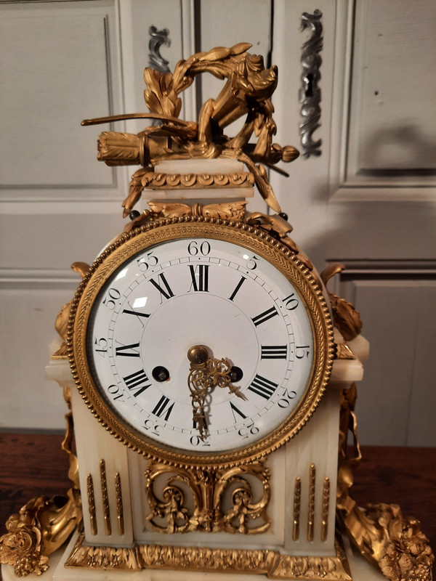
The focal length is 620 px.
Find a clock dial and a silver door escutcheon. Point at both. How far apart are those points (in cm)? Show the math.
Clock dial: at (208, 318), depth ≈ 31.2 cm
Silver door escutcheon: at (311, 84), depth ≈ 43.6 cm
Difference across the image ≈ 17.3 cm
Depth difference = 43.6 - 31.2 = 12.4 cm
Total distance = √(difference across the image² + depth difference²) = √(17.3² + 12.4²) = 21.3 cm
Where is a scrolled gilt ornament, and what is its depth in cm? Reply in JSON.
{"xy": [208, 500], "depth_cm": 34.1}
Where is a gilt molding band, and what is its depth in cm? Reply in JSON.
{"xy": [197, 180], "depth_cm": 31.6}
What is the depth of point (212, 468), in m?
0.33
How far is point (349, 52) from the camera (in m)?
0.43
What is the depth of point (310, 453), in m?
0.34
